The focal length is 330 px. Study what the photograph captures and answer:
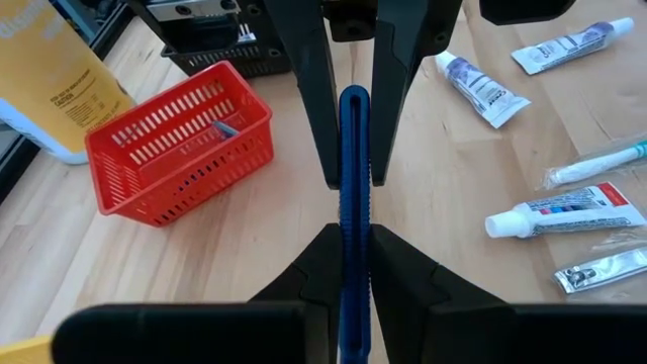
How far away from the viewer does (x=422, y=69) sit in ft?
1.162

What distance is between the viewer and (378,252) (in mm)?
87

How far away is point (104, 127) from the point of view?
0.996ft

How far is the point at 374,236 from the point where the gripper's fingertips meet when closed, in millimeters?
16

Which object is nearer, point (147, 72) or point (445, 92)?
point (445, 92)

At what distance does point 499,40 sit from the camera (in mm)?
356

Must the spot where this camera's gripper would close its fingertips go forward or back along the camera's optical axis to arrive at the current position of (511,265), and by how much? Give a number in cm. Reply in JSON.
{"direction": "forward", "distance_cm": 11.3}

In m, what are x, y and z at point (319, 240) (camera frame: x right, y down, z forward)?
(-0.002, 0.015, 0.092)

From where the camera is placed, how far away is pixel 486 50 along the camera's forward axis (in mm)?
351

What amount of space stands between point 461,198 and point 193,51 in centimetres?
21.3

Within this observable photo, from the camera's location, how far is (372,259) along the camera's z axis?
9.3 centimetres

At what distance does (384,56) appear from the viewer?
10.5 centimetres

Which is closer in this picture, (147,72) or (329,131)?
(329,131)

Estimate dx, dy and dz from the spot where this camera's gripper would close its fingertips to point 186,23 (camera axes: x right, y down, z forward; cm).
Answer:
(-7.9, -9.8, 4.9)

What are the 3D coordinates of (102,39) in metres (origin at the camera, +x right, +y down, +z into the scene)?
(-0.354, -0.230, 0.512)

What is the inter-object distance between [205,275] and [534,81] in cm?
34.9

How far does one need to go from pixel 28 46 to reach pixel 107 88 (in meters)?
0.077

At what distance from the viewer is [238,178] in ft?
1.009

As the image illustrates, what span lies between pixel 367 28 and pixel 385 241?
11.1cm

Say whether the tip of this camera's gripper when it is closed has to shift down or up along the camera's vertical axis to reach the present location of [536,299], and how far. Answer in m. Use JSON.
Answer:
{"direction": "down", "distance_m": 0.054}

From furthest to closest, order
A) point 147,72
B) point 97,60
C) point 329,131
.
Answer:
point 147,72
point 97,60
point 329,131

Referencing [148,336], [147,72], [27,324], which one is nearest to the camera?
[148,336]

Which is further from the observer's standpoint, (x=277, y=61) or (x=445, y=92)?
(x=277, y=61)

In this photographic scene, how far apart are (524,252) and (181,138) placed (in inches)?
13.01

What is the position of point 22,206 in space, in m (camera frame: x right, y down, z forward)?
(-0.327, 0.023, 0.349)

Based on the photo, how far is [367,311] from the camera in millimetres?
98

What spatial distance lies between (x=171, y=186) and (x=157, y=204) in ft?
0.071
